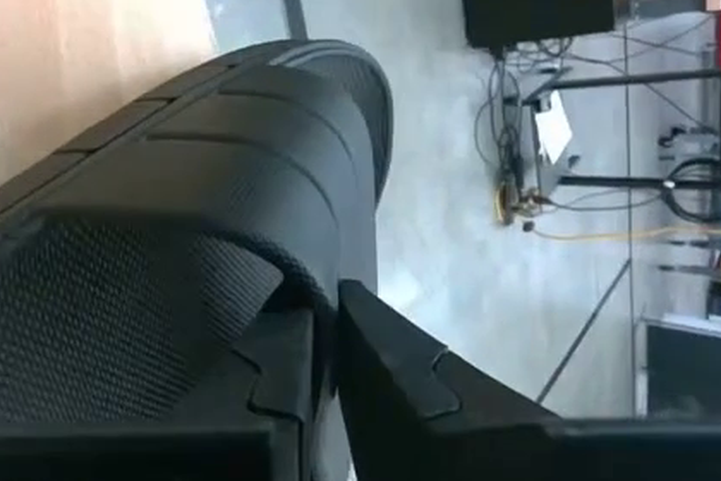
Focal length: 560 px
1. how far is the slide @ (287,292) off the gripper centerline, left or right? (Unit: cm)
0.9 centimetres left
